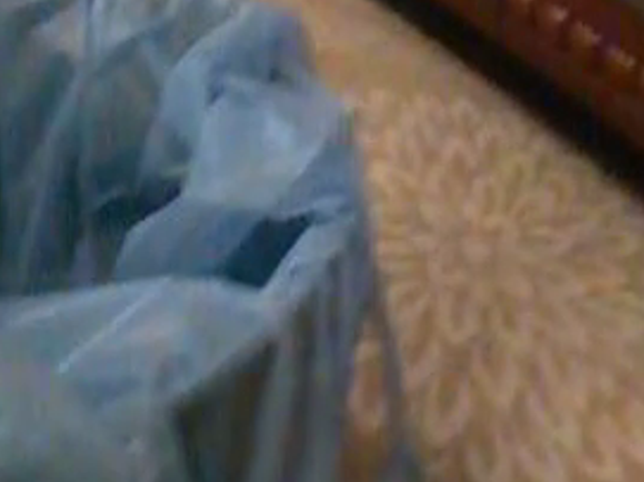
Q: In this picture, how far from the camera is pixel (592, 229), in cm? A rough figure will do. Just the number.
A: 76
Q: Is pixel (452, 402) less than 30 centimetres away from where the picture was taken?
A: No
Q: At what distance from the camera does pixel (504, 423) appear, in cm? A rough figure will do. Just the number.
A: 58
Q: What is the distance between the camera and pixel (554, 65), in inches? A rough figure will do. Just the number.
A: 31
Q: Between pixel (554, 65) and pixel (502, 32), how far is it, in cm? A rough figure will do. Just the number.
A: 7
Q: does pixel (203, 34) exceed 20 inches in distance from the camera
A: No
